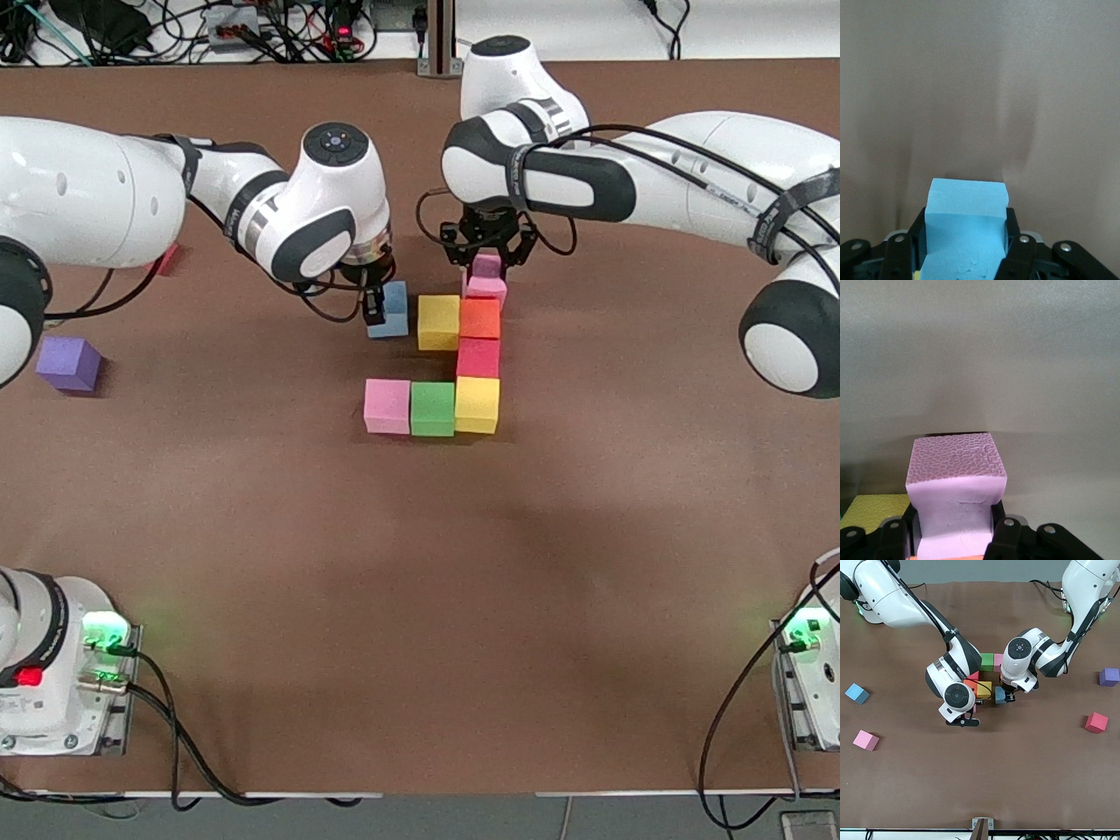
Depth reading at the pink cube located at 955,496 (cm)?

12.8

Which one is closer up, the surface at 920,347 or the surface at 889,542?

surface at 889,542

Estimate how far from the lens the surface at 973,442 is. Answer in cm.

16.4

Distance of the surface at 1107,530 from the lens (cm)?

23.7

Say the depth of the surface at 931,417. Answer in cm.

18.0

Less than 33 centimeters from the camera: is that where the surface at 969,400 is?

Yes.

